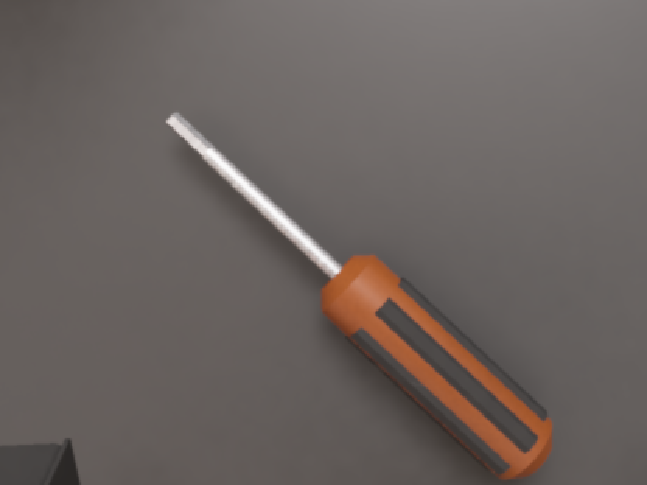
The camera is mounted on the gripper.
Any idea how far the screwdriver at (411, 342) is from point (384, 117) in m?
~0.046 metres
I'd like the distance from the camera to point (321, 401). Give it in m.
~0.163 metres
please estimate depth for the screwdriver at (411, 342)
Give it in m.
~0.142 metres
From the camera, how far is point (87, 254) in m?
~0.165 metres
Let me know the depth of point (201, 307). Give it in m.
~0.164 metres
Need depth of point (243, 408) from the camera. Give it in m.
~0.166 metres
